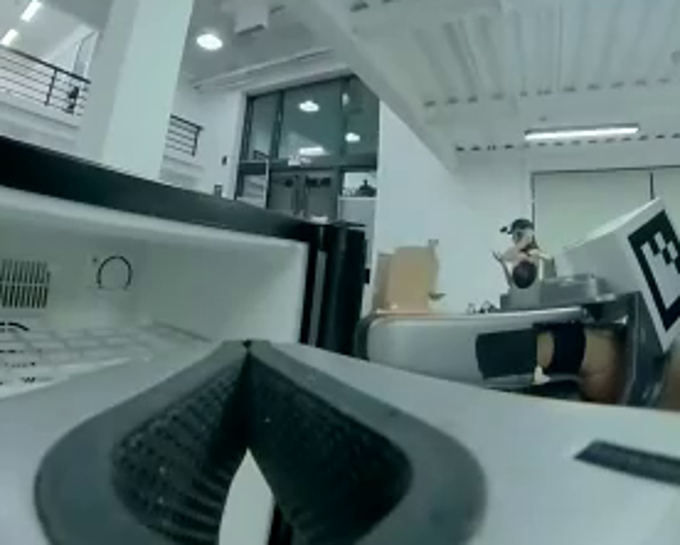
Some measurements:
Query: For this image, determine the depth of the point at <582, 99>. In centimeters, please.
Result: about 341 centimetres
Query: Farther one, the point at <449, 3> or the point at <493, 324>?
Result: the point at <449, 3>
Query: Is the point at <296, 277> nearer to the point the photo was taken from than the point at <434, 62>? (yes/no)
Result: yes
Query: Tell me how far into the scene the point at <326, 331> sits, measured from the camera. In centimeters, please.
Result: about 36 centimetres
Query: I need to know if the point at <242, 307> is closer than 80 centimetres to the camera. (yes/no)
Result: yes
